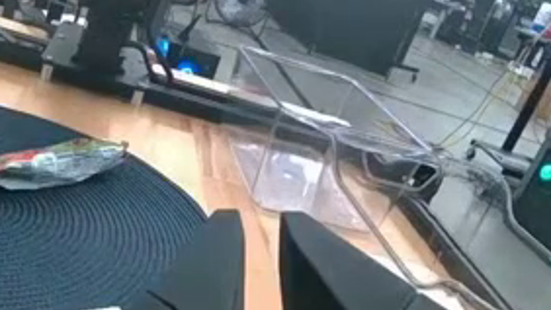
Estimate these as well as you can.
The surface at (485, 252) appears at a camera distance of 331.2 cm.
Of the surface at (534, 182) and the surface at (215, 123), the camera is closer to the surface at (215, 123).
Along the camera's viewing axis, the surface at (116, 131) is 63.8 cm out.
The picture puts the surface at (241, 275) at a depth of 8.4 cm.
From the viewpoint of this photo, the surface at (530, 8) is 530.6 cm away.
